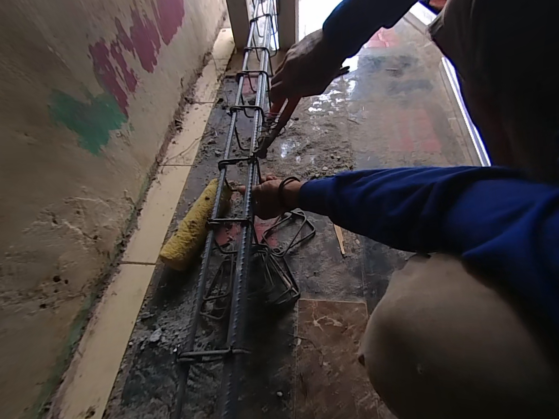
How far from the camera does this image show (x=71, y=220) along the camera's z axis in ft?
1.59

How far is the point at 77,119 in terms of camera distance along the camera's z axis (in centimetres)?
49.3

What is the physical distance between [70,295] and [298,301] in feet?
1.43

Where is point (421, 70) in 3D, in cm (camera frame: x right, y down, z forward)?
(53.4, -52.3, 97.6)

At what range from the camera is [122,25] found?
61.5cm

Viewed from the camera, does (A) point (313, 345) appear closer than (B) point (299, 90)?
No

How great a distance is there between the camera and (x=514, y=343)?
153mm

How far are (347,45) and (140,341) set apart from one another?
0.63 meters

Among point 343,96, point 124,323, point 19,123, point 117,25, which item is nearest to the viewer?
point 19,123

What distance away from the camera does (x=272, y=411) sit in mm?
432

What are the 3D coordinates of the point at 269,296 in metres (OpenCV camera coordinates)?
(-0.021, 0.175, 0.523)

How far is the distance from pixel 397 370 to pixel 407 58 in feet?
4.03

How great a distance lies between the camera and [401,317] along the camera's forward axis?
183mm

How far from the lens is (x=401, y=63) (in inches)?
41.03

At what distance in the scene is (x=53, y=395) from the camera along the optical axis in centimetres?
46.3

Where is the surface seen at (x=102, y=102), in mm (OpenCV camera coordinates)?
(-379, -229, 555)

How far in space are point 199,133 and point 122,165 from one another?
295 mm

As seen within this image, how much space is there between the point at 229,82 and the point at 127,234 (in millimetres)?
694

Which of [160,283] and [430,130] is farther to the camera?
[430,130]

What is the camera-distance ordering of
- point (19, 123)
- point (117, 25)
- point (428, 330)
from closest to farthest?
point (428, 330)
point (19, 123)
point (117, 25)

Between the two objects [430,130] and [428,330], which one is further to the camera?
[430,130]

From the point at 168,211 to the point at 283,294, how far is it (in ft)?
1.22

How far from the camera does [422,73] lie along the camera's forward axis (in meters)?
0.97
